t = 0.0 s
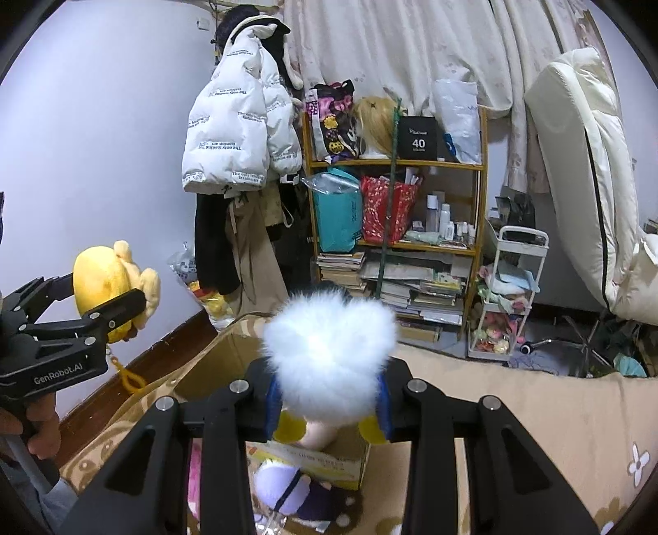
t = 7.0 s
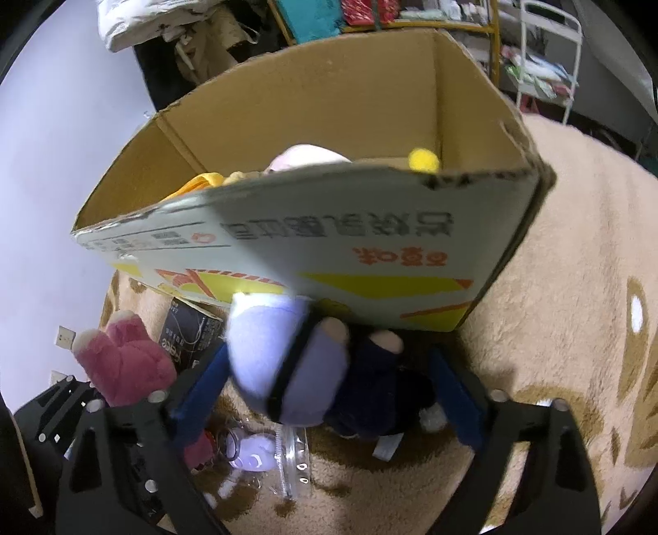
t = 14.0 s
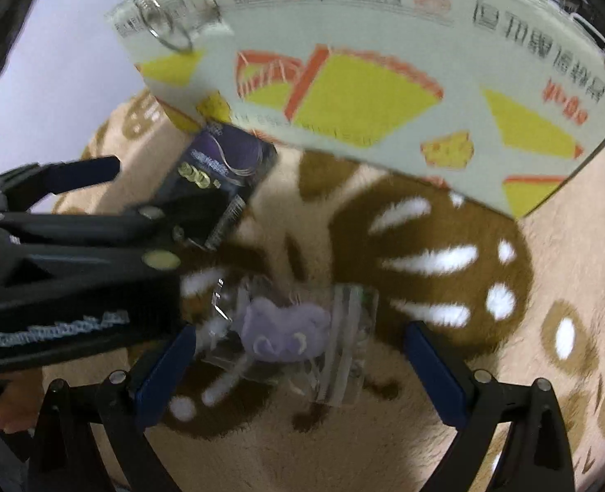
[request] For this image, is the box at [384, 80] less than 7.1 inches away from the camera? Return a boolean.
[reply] true
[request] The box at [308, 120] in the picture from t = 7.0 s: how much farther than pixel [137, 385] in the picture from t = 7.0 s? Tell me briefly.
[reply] It's 2.7 inches deeper.
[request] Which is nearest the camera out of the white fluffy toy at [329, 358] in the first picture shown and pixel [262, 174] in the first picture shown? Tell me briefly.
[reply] The white fluffy toy at [329, 358] in the first picture shown is the nearer one.
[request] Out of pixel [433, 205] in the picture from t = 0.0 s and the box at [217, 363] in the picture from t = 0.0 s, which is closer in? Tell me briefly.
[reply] The box at [217, 363] in the picture from t = 0.0 s is in front.
